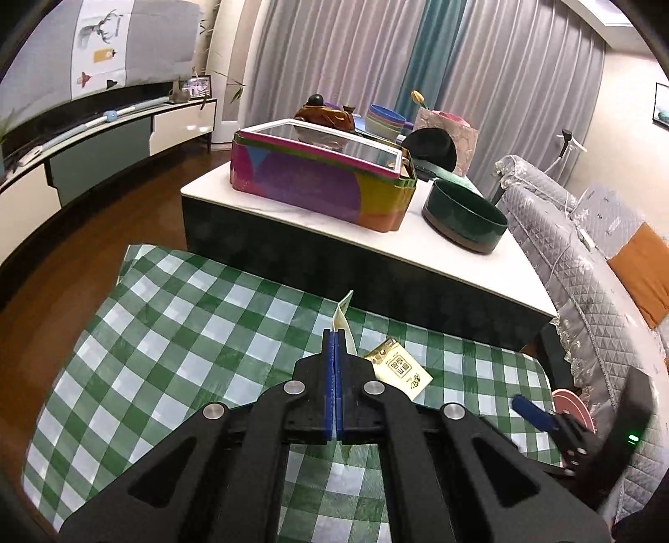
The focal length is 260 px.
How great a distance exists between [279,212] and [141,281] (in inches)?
8.19

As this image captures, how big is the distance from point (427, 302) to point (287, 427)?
285 millimetres

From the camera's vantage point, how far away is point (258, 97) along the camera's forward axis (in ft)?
5.609

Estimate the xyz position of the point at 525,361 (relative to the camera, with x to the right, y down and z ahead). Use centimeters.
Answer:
(32.8, 15.3, 33.3)

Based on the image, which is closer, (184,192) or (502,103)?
(184,192)

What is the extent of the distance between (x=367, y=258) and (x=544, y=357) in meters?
0.985

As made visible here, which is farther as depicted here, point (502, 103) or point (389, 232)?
point (502, 103)

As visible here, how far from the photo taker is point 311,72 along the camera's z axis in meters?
1.605

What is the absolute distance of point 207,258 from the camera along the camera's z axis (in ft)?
1.135

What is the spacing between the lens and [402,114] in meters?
1.655

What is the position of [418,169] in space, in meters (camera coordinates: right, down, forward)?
(0.216, -0.267, 0.604)

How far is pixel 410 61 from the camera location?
4.537ft

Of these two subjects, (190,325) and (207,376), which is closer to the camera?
(207,376)

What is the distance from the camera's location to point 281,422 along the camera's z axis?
63 millimetres

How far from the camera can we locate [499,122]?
4.937ft

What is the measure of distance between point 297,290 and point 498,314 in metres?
0.285

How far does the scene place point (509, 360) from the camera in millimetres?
327
